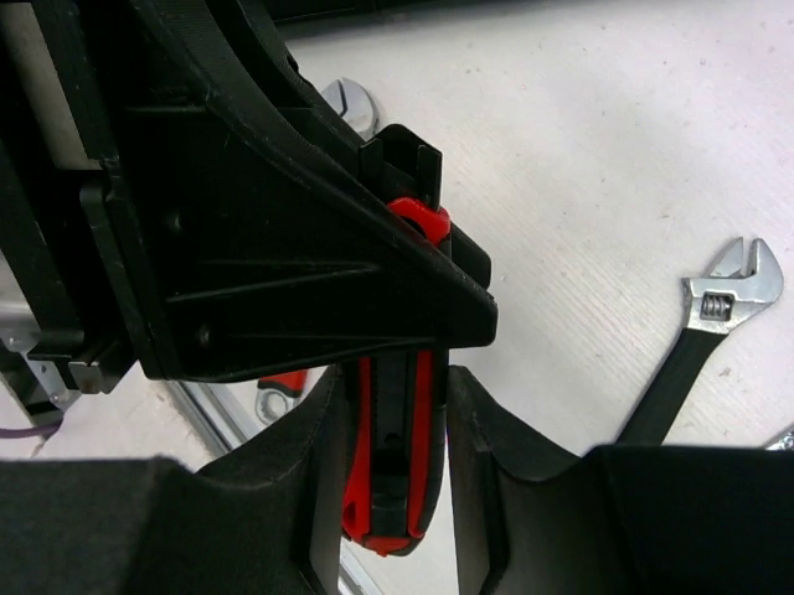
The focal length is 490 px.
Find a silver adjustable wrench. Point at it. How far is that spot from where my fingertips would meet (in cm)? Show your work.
Where the fingertips would meet: pixel (396, 377), depth: about 14.9 cm
Silver adjustable wrench: pixel (737, 290), depth: about 28.2 cm
Ahead = object depth - fingertip depth = 28.2 - 14.9 = 13.3 cm
Right of the fingertips: about 19.8 cm
Down from the fingertips: about -2.9 cm
Distance = sqrt(ahead^2 + right^2 + down^2) = sqrt(13.3^2 + 19.8^2 + (-2.9)^2) = 24.0 cm
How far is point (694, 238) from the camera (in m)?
0.295
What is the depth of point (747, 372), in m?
0.286
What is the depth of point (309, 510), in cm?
8.0
